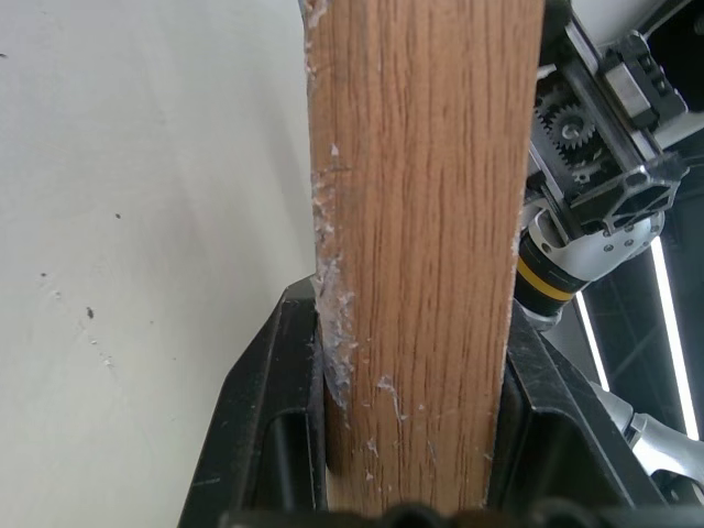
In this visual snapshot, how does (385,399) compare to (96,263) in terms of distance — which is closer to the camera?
(385,399)

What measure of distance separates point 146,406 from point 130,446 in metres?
0.014

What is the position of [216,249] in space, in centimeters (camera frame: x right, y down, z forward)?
(-6.3, -0.8, 20.1)

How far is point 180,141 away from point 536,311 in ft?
0.788

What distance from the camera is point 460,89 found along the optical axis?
0.175 feet

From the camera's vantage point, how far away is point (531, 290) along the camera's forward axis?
0.922ft

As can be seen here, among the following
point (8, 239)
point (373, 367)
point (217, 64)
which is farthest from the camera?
point (217, 64)

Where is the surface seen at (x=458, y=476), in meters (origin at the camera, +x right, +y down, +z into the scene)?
(0.016, 0.032, 0.065)

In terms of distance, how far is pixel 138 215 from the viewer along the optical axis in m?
0.163

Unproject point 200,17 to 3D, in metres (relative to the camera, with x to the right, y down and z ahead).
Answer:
(-0.081, -0.133, 0.230)

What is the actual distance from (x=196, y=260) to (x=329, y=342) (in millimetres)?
142

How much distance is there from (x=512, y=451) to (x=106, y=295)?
0.133 metres

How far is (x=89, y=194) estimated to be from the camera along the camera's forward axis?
144mm

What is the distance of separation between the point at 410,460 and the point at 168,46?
211 millimetres

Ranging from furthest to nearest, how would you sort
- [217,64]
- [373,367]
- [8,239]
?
[217,64] → [8,239] → [373,367]

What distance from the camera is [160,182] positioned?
17.9cm

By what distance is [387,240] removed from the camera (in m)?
0.056

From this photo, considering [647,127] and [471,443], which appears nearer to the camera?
[471,443]

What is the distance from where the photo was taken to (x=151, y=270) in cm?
16.4

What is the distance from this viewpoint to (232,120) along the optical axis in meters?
0.239

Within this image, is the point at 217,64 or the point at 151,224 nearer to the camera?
the point at 151,224

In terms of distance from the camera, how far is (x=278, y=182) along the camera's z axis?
27.6 cm
